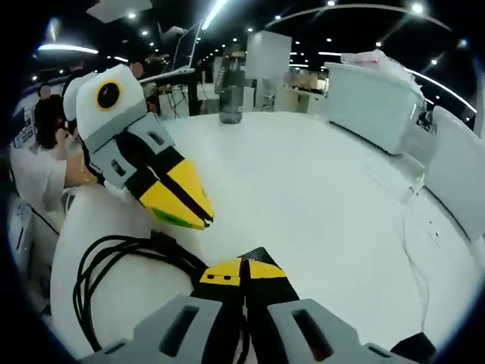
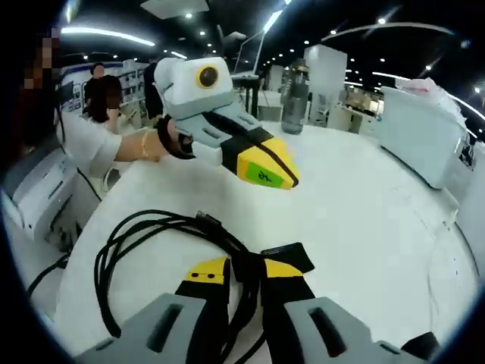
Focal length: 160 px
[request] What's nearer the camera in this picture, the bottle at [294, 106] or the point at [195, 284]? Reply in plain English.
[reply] Out of the bottle at [294, 106] and the point at [195, 284], closest to the camera is the point at [195, 284].
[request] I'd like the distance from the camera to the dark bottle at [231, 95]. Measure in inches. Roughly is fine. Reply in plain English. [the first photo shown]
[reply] The distance from the camera to the dark bottle at [231, 95] is 16 inches.
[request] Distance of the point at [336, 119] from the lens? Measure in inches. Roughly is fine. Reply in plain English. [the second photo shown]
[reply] By my estimate, the point at [336, 119] is 124 inches from the camera.
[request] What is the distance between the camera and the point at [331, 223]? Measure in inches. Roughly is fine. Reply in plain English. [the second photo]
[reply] The camera's distance to the point at [331, 223] comes out to 7 inches.
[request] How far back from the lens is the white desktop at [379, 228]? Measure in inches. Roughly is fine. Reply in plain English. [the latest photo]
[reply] Along the camera's viewing axis, the white desktop at [379, 228] is 7 inches out.
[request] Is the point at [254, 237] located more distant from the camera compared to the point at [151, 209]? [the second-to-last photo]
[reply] yep
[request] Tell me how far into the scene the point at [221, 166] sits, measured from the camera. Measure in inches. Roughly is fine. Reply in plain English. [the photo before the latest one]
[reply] Looking through the camera, the point at [221, 166] is about 10 inches away.
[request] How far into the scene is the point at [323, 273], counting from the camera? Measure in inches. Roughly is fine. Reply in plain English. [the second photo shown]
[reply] The point at [323, 273] sits 5 inches from the camera.
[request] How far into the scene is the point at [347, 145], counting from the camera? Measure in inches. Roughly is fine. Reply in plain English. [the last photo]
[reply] The camera is separated from the point at [347, 145] by 18 inches.
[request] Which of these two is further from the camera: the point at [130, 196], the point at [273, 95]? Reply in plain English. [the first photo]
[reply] Ranking the point at [130, 196] and the point at [273, 95] by depth, the farther comes out as the point at [273, 95].
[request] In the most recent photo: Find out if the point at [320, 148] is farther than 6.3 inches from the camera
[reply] yep
